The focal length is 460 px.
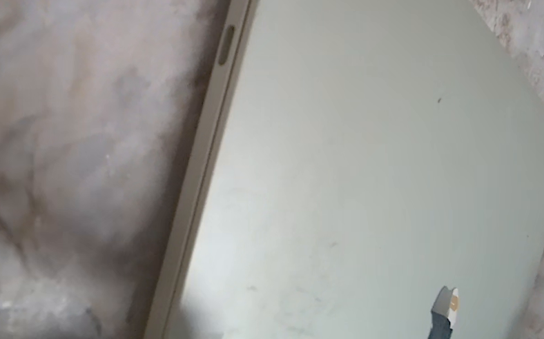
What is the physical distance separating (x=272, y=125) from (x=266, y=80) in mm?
10

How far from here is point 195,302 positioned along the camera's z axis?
100 millimetres

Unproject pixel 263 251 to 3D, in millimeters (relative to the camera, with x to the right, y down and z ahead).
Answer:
(-3, 19, 114)

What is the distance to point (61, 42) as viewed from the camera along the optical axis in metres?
0.075

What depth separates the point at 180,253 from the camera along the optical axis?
0.319 ft

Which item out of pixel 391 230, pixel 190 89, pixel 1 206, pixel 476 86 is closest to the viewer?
pixel 1 206

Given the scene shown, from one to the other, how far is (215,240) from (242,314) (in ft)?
0.072

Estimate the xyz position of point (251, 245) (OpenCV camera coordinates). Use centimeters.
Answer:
(-0.6, 1.7, 11.0)

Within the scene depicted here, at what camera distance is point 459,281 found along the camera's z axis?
225 millimetres

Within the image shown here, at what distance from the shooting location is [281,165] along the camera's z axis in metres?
0.114

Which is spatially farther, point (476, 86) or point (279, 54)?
point (476, 86)

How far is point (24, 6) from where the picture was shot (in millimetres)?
69

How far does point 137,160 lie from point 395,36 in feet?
0.285

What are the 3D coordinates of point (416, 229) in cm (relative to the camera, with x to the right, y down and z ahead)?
(4.7, 2.0, 18.0)

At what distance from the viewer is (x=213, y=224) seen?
0.327 ft

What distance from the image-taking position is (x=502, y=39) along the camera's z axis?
0.248m

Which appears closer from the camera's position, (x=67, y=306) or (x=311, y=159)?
(x=67, y=306)

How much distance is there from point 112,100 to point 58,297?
0.038 m

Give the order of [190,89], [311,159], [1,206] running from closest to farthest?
[1,206]
[190,89]
[311,159]

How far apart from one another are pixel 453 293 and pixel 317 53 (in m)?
0.144

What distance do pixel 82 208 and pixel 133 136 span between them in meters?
0.017

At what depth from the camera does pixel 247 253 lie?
110mm
